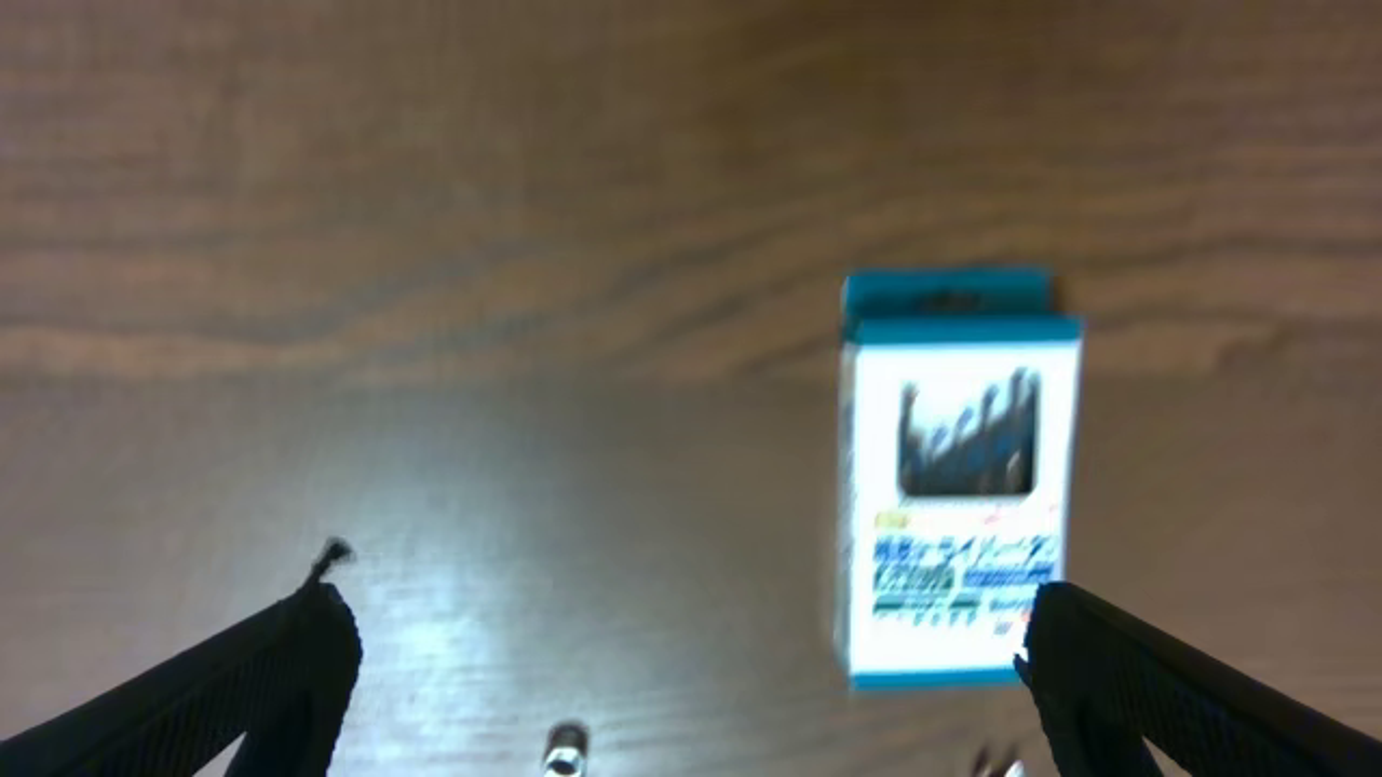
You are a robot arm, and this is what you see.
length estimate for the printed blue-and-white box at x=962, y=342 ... 0.148 m
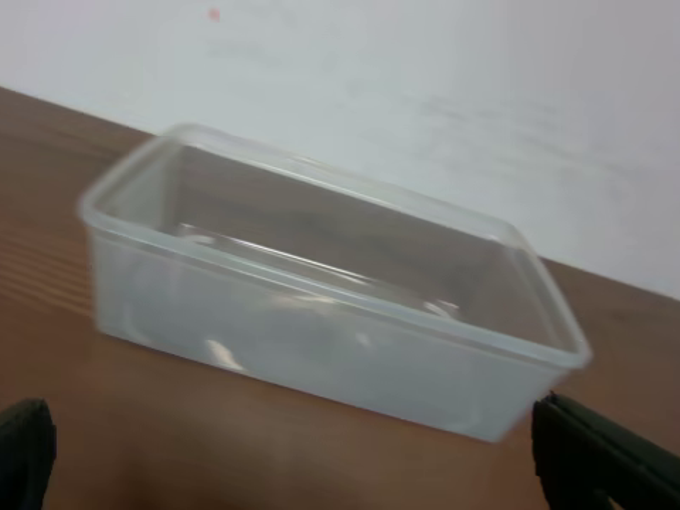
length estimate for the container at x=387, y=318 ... 0.303 m
